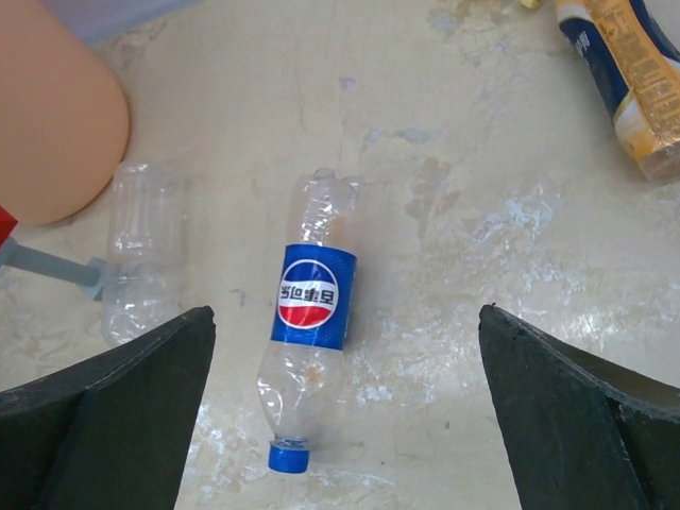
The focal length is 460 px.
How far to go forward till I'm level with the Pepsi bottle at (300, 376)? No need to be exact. roughly 9 centimeters
